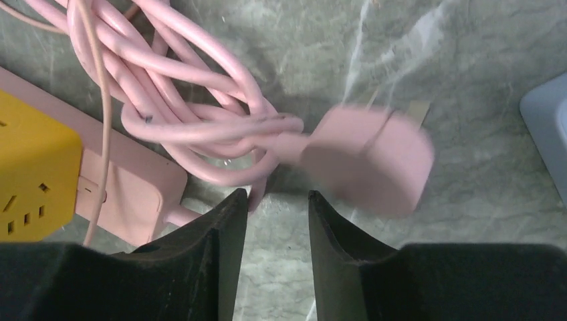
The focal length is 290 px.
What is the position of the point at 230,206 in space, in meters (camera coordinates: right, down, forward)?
(-0.023, 0.019, 0.113)

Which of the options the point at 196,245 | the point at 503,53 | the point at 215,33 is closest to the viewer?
the point at 196,245

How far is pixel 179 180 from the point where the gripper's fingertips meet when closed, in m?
0.052

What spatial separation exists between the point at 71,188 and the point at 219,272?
0.105 metres

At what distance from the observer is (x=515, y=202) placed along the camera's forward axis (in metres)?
0.135

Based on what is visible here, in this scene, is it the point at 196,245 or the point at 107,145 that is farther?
the point at 107,145

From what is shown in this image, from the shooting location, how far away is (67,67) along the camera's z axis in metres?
0.160

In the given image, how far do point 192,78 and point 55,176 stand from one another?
3.10 inches

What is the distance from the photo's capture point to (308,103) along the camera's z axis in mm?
140

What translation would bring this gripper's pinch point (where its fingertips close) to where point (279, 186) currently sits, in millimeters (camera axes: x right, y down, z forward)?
(1, -4, 7)

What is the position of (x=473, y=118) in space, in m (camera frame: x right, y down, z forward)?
(0.082, -0.018, 0.127)

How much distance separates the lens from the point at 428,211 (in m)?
0.145

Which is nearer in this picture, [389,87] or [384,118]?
[384,118]

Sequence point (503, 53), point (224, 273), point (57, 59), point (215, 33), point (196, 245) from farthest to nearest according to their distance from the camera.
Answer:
point (57, 59), point (215, 33), point (503, 53), point (224, 273), point (196, 245)

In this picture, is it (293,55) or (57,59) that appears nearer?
(293,55)

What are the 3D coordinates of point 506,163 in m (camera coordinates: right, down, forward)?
(0.099, 0.002, 0.130)

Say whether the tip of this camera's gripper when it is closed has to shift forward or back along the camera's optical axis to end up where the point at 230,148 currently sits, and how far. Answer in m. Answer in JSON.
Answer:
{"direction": "back", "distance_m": 0.025}

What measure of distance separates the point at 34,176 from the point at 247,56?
105 millimetres

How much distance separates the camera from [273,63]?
0.137 m

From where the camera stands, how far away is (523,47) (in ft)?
0.379

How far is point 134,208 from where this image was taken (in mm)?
143

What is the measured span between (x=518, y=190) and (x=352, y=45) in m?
0.102

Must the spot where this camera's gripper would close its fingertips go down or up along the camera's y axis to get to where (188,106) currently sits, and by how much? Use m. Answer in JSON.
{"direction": "up", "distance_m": 0.043}

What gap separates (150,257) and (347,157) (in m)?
0.060

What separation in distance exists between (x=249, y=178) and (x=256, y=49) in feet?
0.209

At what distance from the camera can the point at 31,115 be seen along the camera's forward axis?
0.442 feet

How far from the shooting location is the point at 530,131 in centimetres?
12.2
